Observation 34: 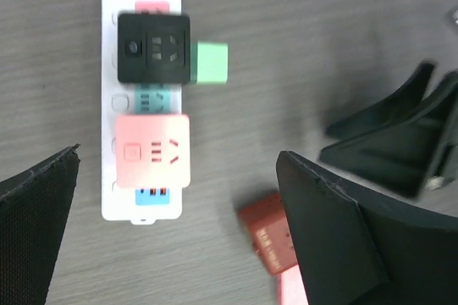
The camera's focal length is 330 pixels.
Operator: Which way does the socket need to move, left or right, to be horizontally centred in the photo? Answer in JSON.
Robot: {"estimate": "right"}
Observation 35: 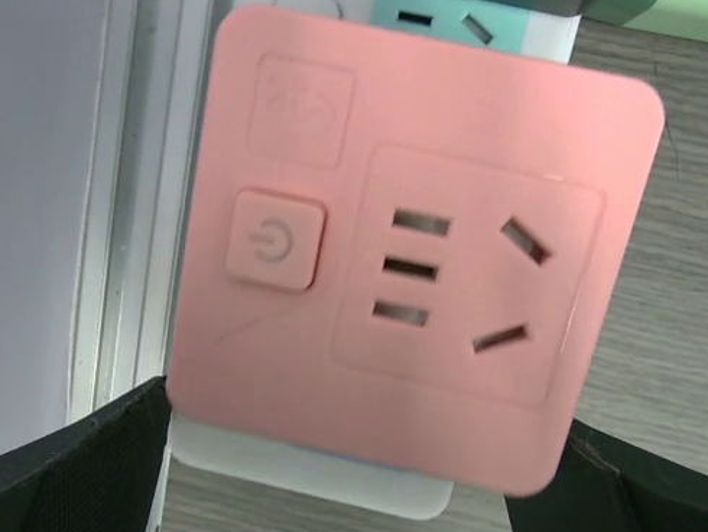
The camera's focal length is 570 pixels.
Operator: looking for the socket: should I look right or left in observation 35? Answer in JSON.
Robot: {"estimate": "right"}
